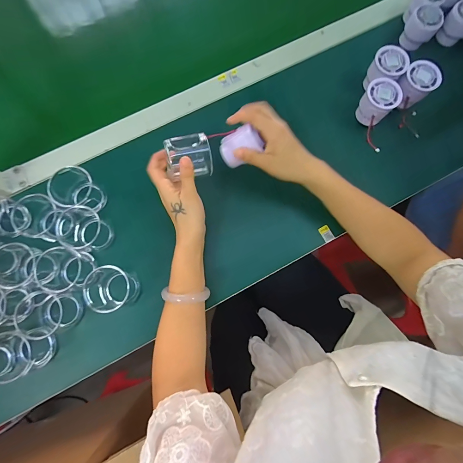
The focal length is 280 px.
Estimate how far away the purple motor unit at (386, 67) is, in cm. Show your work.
Opposite edges: (364, 78), (409, 64)
Physical size ≈ 7.8 cm
Size in pixels = √((409 − 364)² + (78 − 64)²) = 47 px
Depth = focal length × physical size / size in pixels = 280 × 7.8 / 47 = 46.5 cm
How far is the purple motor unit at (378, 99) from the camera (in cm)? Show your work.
Opposite edges: (356, 119), (398, 83)
Physical size ≈ 8.7 cm
Size in pixels = √((398 − 356)² + (119 − 83)²) = 55 px
Depth = focal length × physical size / size in pixels = 280 × 8.7 / 55 = 44.3 cm
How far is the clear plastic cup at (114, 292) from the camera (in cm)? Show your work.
Opposite edges: (82, 289), (140, 289)
Physical size ≈ 8.0 cm
Size in pixels = 140 − 82 = 58 px
Depth = focal length × physical size / size in pixels = 280 × 8.0 / 58 = 38.6 cm
